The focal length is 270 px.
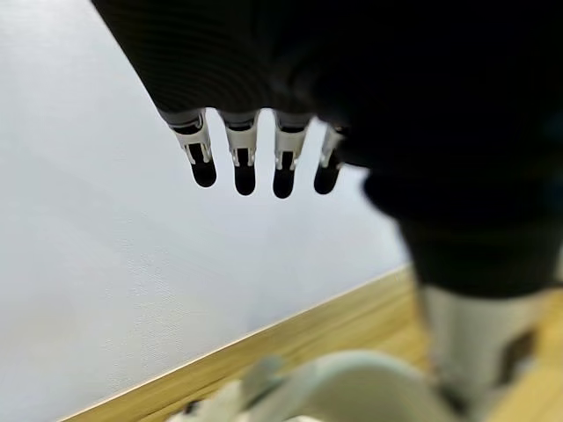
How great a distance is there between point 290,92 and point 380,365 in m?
0.12

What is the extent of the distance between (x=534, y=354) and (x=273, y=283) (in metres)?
0.16

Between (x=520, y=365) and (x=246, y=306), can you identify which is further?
(x=246, y=306)

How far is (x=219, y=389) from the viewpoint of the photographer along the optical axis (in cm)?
15.2

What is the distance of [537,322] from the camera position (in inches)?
6.70

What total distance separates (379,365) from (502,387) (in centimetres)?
4.7

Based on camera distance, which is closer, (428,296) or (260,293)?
(428,296)

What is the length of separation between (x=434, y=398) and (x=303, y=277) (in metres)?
0.10

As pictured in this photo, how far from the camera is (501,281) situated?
4.8cm

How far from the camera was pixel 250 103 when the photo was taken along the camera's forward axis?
7.6cm

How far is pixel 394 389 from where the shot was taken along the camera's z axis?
114 millimetres

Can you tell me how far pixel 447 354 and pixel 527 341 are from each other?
3.7 cm

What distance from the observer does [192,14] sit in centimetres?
5.2

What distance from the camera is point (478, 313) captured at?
2.19 inches

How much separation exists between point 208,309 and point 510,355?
0.15 m

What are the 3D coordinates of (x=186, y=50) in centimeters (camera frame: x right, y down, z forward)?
(-2.2, -3.9, 6.0)

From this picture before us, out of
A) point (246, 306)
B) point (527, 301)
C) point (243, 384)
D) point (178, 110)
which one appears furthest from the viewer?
point (246, 306)

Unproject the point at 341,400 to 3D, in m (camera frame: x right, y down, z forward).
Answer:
(0.024, 0.074, 0.118)

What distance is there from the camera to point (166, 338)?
158mm

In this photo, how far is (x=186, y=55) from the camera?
0.203 feet

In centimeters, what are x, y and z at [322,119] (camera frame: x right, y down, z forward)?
(0.8, -2.6, 6.5)

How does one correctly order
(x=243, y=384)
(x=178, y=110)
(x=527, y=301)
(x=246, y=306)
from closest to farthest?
1. (x=527, y=301)
2. (x=178, y=110)
3. (x=243, y=384)
4. (x=246, y=306)

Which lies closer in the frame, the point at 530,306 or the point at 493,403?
the point at 530,306
